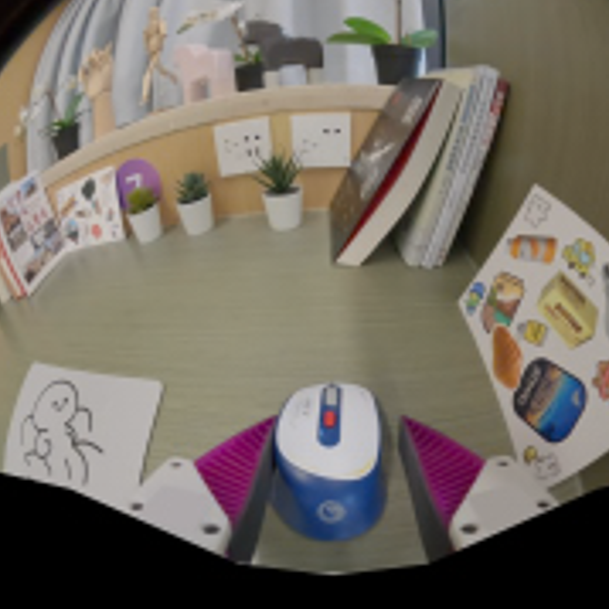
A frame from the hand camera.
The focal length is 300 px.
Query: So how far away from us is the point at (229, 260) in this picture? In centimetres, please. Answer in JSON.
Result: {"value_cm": 38.0}
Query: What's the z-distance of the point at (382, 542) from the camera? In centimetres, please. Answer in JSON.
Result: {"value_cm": 13.0}
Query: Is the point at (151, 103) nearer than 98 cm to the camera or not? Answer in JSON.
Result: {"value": true}
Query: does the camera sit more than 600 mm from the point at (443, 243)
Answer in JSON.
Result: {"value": false}
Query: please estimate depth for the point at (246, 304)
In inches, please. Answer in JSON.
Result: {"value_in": 12.2}
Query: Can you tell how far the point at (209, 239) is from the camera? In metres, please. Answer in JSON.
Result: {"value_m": 0.431}
